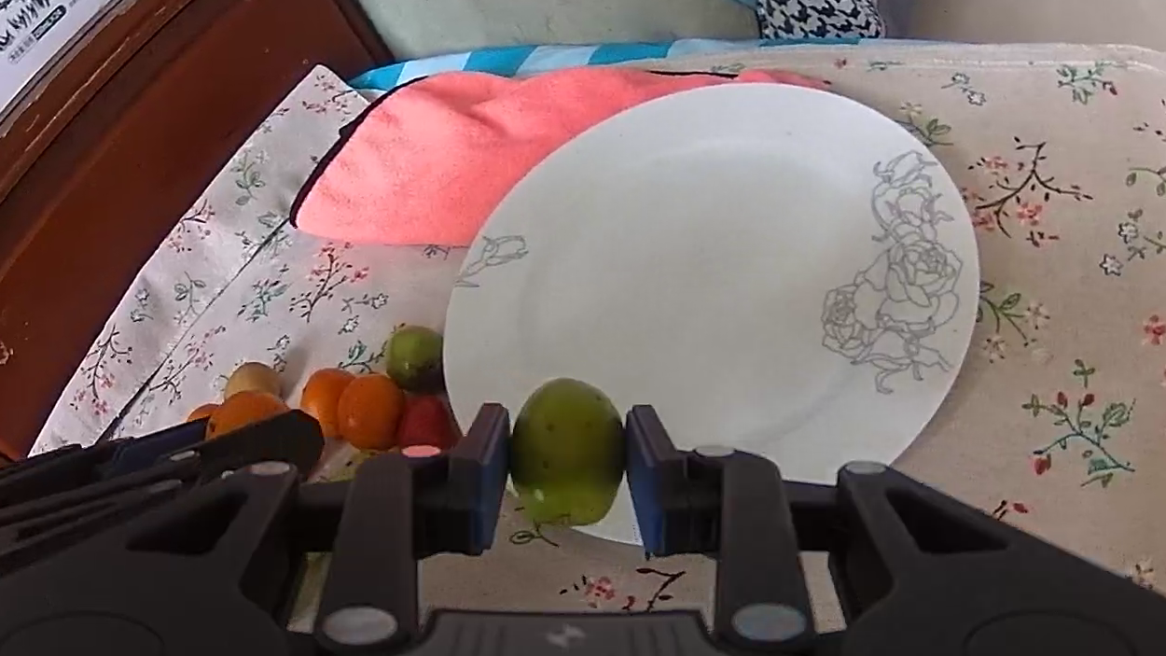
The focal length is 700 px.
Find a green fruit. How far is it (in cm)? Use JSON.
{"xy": [569, 453], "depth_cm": 13.7}
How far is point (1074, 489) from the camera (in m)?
0.160
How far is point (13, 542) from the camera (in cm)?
9.8
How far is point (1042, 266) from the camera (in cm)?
21.1
